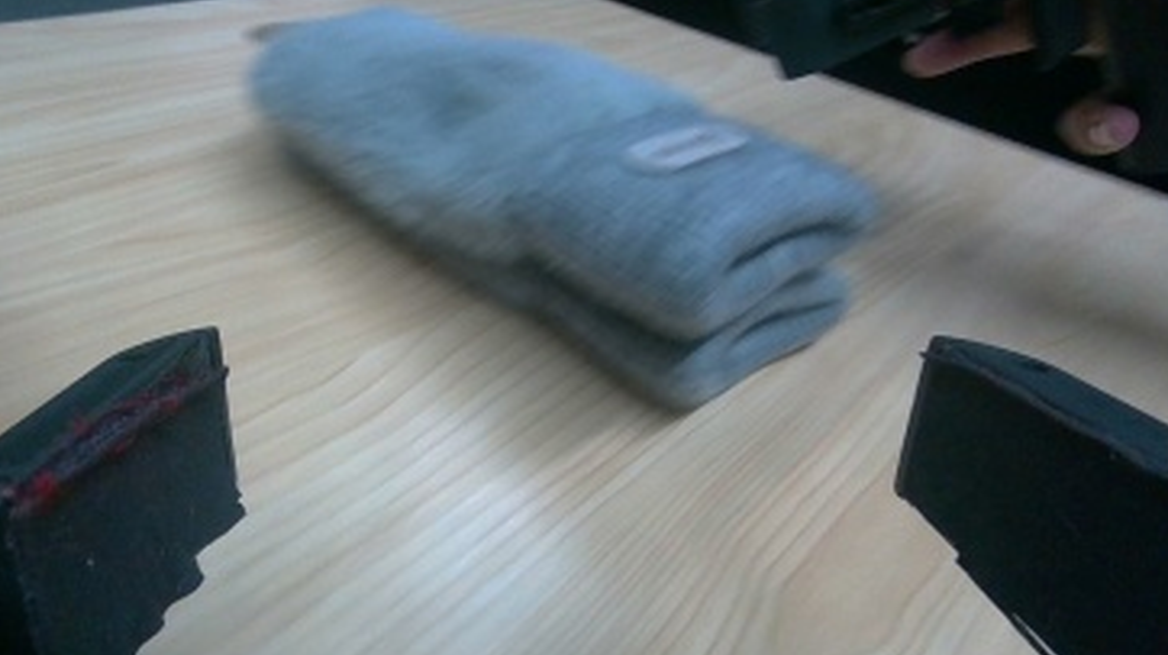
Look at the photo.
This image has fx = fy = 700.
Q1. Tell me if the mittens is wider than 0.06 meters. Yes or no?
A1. yes

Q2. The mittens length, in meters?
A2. 0.219 meters

